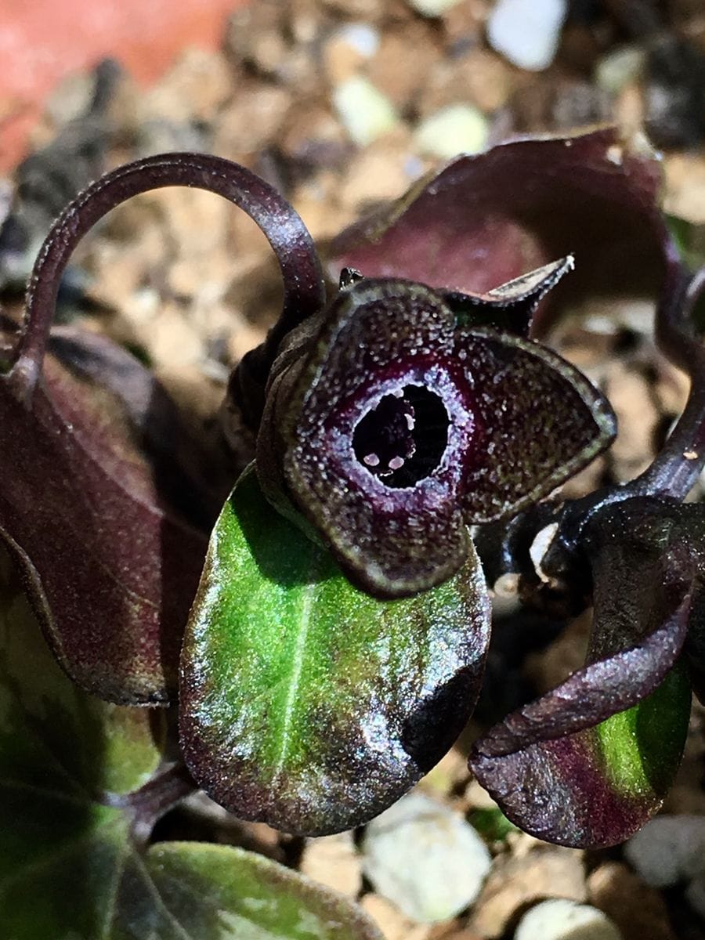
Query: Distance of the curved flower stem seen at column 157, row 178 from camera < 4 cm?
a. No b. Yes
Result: a
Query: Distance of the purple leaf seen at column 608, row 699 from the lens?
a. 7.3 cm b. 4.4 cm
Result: a
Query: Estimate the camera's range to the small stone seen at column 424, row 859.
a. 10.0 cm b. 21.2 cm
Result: a
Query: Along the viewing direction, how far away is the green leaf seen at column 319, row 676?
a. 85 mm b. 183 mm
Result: a
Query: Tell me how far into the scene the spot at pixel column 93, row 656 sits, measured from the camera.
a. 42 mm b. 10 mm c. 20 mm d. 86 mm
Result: d
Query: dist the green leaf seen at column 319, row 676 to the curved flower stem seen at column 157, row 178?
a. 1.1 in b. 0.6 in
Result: a
